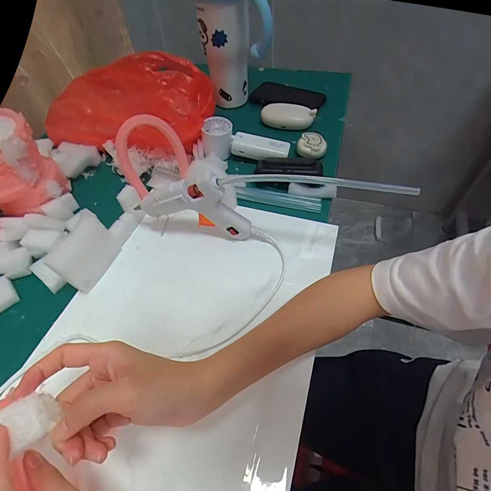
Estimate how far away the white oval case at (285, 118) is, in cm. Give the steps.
Opposite edges: (260, 113), (313, 120)
Actual size ~ 10.5 cm
Apparent size = sqrt((313 - 260)**2 + (120 - 113)**2) = 53 px
Focal length ~ 290 px
Depth = focal length * actual size / apparent size = 290 * 10.5 / 53 = 57.5 cm
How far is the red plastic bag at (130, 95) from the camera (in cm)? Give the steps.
Opposite edges: (53, 101), (214, 113)
Actual size ~ 28.2 cm
Apparent size = sqrt((214 - 53)**2 + (113 - 101)**2) = 161 px
Depth = focal length * actual size / apparent size = 290 * 28.2 / 161 = 50.8 cm
